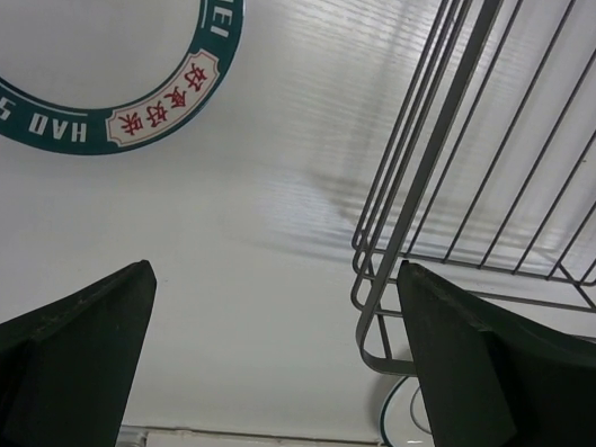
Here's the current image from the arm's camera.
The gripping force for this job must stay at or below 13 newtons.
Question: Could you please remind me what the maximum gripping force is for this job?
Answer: The maximum gripping force is 13 newtons.

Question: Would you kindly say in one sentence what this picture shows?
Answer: It shows a gripper's two black fingers over a pale surface with a dark wire rack and a teal-banded round white item decorated with red characters.

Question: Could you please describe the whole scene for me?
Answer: A pale, smooth surface holds a dark wire rack on the right, and a round white item with a dark teal band of lettering and red characters is at the upper left. Part of another round white item with a dark rim shows at the bottom right. Two black gripper fingers reach in from the lower corners.

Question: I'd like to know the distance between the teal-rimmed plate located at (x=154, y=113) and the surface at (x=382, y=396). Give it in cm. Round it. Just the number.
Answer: 32

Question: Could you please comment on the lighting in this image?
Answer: Soft and rather dim, with faint shadows.

